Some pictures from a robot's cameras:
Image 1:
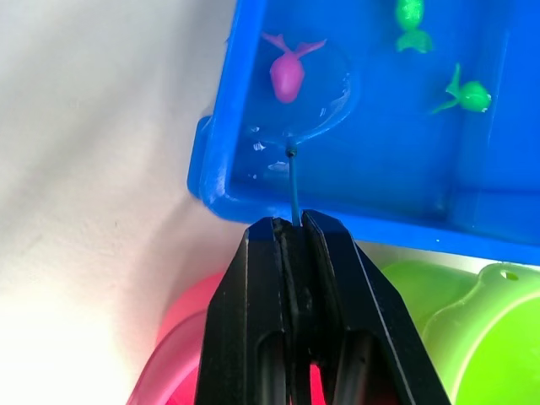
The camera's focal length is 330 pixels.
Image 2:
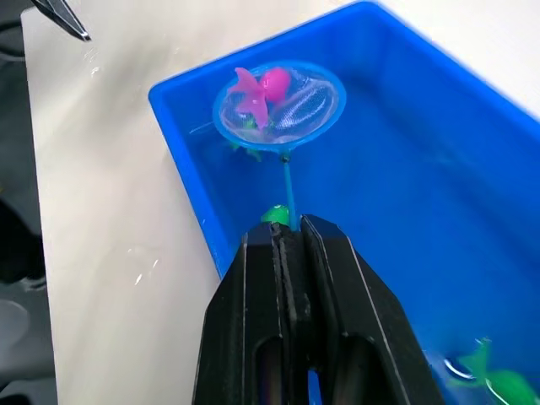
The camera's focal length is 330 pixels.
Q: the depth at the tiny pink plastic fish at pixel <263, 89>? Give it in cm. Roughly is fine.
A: About 19cm
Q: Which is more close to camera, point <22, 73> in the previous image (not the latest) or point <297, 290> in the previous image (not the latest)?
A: Point <297, 290> in the previous image (not the latest)
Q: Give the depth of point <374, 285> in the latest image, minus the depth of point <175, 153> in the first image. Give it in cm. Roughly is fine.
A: -12cm
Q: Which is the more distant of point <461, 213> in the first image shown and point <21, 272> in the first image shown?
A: Point <461, 213> in the first image shown
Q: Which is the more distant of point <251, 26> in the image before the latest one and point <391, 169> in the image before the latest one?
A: Point <391, 169> in the image before the latest one
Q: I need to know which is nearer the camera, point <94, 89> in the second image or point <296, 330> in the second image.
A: Point <296, 330> in the second image
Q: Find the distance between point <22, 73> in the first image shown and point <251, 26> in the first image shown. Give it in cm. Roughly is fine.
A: About 12cm
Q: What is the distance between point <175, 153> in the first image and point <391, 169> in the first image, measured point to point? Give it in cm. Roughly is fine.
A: About 13cm
